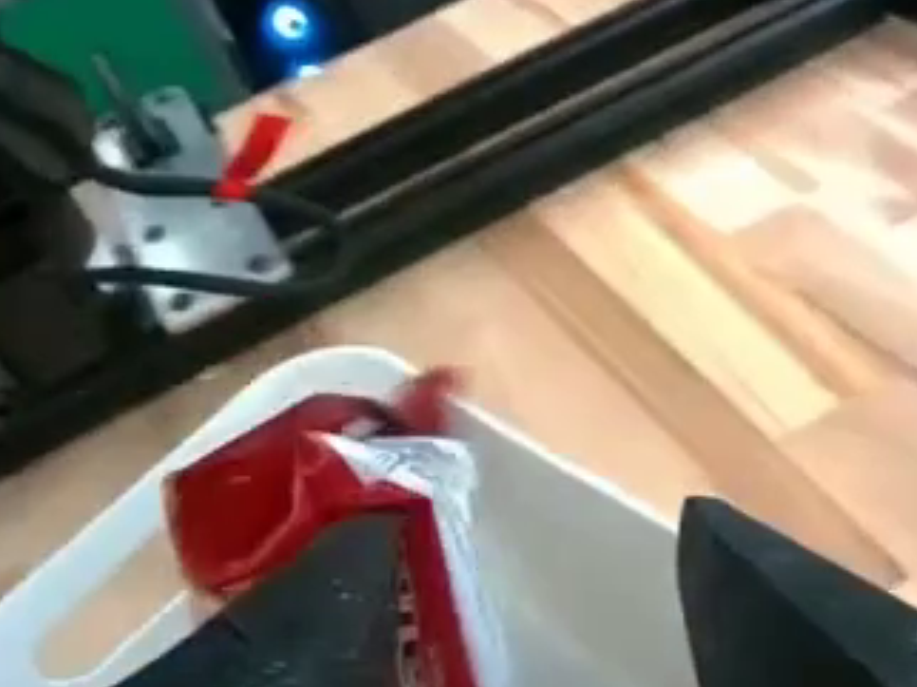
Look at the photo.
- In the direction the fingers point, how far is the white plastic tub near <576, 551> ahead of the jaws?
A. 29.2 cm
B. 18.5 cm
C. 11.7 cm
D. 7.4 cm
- D
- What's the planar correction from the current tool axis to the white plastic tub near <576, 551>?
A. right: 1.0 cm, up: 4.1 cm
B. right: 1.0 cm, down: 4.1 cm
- B
